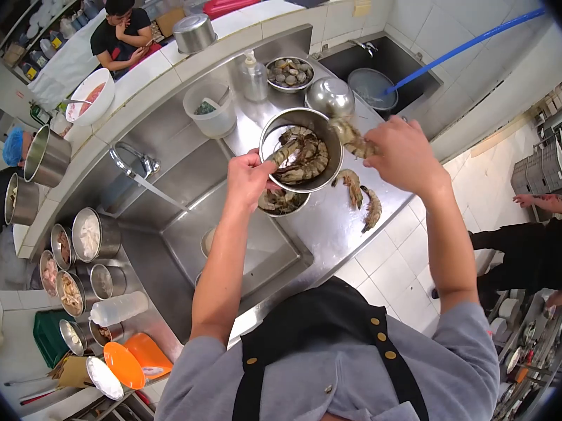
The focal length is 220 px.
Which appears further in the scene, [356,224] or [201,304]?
[356,224]

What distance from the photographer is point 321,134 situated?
45.7 cm

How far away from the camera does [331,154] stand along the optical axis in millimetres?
448

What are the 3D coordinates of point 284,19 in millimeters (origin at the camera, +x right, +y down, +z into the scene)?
(15, -638, 517)

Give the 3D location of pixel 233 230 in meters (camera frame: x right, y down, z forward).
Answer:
(-0.072, 0.031, 0.327)

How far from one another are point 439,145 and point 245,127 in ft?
3.33

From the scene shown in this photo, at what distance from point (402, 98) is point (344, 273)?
1122 millimetres

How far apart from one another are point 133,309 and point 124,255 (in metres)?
0.21

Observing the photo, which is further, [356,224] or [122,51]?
[122,51]

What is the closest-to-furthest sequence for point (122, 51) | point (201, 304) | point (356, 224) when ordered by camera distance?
point (201, 304) → point (356, 224) → point (122, 51)

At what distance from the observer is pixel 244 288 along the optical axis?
35.47 inches

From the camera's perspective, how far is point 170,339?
53.7cm

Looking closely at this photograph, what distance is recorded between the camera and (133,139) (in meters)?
0.58

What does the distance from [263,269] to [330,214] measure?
0.45 metres

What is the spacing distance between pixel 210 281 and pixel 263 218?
2.269ft

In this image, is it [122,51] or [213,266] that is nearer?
[213,266]

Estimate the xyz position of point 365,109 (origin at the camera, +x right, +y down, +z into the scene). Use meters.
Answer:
(0.303, -0.359, 0.676)

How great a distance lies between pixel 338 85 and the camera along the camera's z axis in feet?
1.89

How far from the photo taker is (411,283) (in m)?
1.41

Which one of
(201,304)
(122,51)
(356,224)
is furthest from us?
(122,51)

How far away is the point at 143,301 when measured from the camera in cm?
53.7

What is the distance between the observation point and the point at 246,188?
0.32 m

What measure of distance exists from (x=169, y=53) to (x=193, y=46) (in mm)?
91
